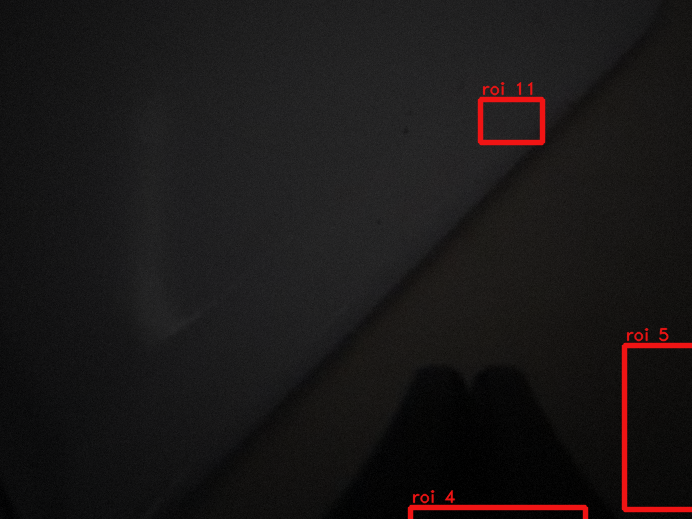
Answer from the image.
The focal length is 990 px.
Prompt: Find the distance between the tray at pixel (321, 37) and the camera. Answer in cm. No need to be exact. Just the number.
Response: 21

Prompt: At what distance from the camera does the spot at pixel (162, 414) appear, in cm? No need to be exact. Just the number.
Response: 19

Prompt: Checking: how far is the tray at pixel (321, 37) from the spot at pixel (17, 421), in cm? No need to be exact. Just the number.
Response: 9

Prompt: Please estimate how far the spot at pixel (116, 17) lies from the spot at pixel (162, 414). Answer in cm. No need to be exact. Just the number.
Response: 7

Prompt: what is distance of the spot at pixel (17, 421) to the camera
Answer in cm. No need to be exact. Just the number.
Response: 18

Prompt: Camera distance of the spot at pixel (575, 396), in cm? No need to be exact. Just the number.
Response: 23

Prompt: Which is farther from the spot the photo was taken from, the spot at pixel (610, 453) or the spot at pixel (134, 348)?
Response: spot at pixel (610, 453)

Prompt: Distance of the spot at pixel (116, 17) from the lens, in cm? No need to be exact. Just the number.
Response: 19

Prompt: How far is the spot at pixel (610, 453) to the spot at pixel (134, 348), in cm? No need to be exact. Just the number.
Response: 11

